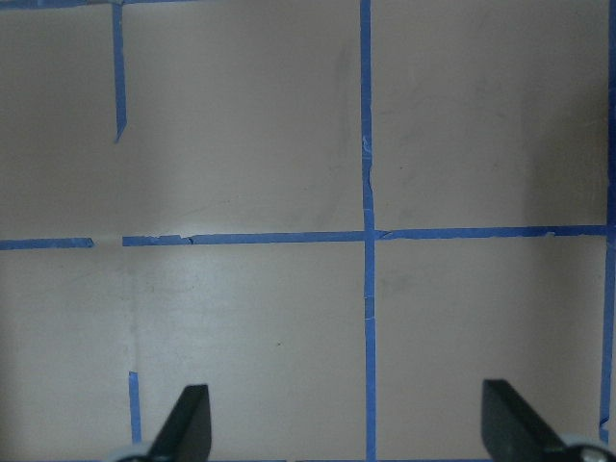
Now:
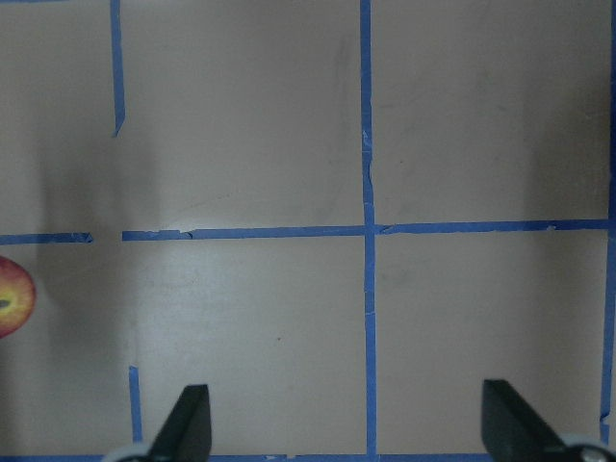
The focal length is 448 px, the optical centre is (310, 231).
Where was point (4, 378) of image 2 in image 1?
[3, 384]
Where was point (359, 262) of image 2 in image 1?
[359, 267]
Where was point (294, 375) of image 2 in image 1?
[294, 381]
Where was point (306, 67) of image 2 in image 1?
[307, 74]
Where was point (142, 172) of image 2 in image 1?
[143, 178]
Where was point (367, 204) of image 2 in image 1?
[367, 210]
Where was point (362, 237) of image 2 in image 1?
[362, 242]
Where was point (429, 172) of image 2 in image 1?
[429, 178]
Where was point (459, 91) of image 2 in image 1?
[458, 98]
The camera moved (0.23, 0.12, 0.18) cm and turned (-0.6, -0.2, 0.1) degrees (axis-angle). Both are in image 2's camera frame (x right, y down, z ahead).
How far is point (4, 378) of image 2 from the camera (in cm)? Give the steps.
In image 1: (3, 384)
Lens distortion: small
Without the rotation = (3, 384) rotated by (0.6, 0.2, -0.1) degrees = (7, 379)
Parallax in x = 7 − 4 = 3 px, too small to triangulate
Depth ≈ 47.5 cm
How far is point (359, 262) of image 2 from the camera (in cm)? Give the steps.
In image 1: (359, 267)
Lens distortion: small
Without the rotation = (359, 267) rotated by (0.6, 0.2, -0.1) degrees = (361, 262)
Parallax in x = 361 − 359 = 2 px, too small to triangulate
Depth ≈ 44.8 cm
